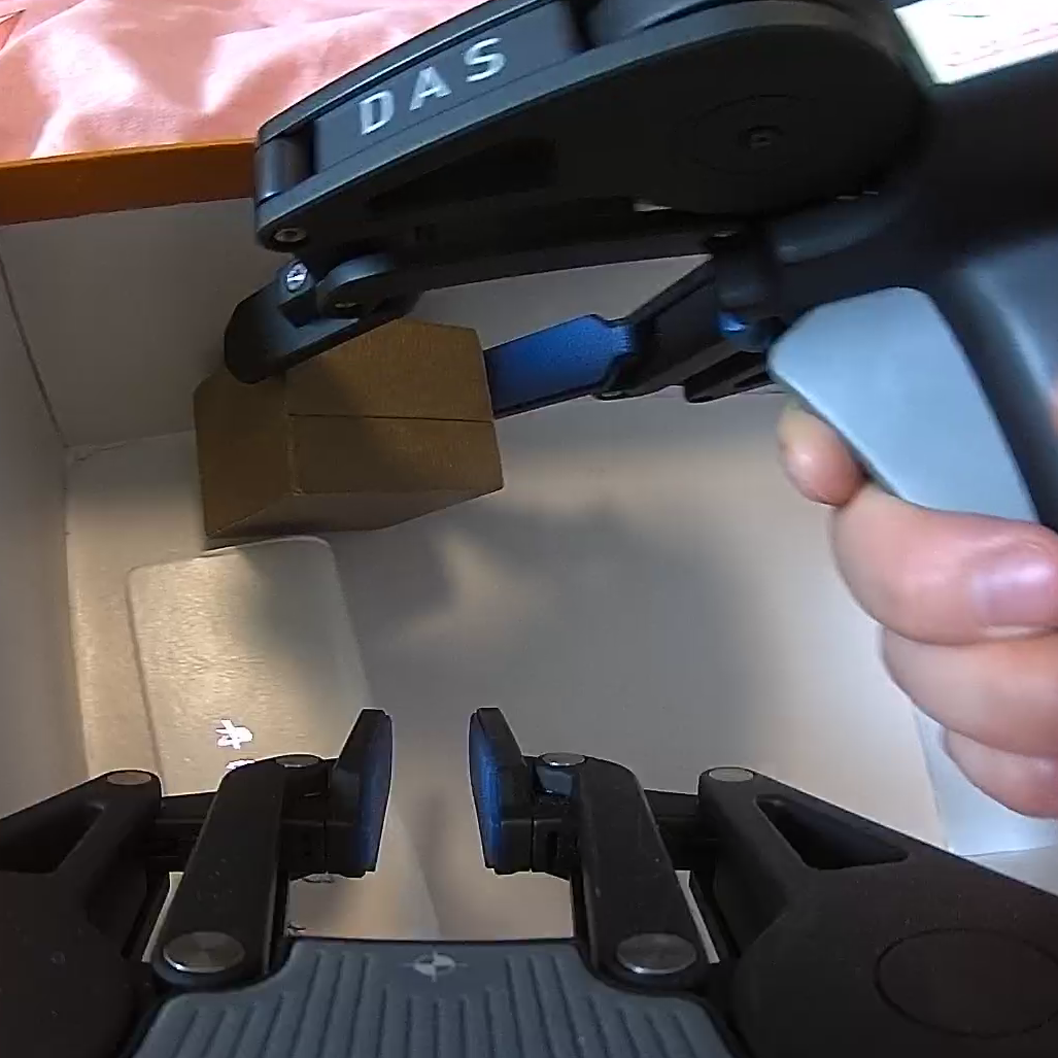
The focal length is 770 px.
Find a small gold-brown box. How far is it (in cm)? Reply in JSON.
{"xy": [373, 438], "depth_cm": 17.0}
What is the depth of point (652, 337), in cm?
16.8
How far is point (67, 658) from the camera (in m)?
0.187
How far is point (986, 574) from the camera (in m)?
0.090
